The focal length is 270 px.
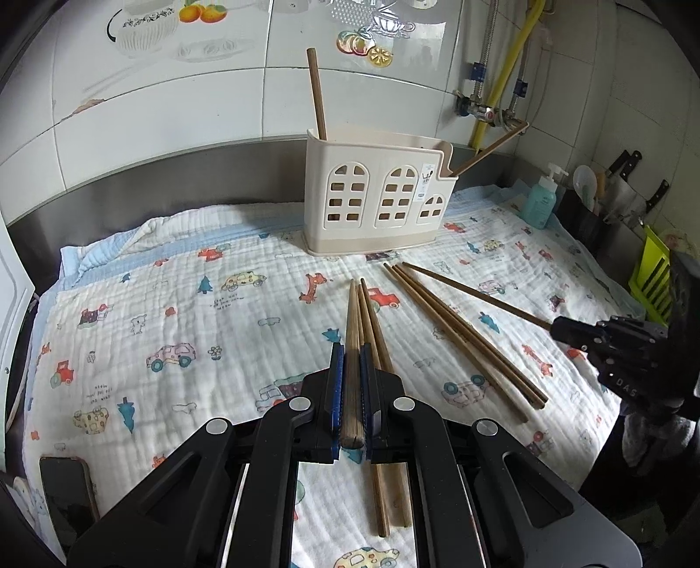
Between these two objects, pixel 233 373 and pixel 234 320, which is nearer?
pixel 233 373

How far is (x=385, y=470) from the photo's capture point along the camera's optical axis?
0.16 metres

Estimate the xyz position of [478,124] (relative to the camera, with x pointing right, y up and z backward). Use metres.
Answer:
(0.279, 0.351, -0.476)

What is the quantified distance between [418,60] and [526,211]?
1.352ft

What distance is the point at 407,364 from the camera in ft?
0.77

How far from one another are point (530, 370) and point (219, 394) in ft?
1.00

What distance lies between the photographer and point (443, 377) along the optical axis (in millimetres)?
224

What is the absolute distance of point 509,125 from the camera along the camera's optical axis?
0.46m

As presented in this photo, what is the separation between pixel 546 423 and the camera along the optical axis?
0.19 m

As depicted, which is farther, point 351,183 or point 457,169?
point 457,169

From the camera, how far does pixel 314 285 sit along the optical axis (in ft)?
0.95

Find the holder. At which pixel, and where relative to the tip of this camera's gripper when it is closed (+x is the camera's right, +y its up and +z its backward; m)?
[376, 201], offset (0.027, 0.127, -0.166)

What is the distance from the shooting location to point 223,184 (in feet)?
1.08

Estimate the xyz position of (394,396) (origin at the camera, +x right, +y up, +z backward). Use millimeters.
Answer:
(14, -39, -87)

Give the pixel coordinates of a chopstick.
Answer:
[352,345]

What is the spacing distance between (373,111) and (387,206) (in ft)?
0.68

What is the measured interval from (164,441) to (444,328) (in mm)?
279

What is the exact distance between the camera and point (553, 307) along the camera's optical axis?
12.41 inches

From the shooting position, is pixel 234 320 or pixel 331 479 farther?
pixel 234 320
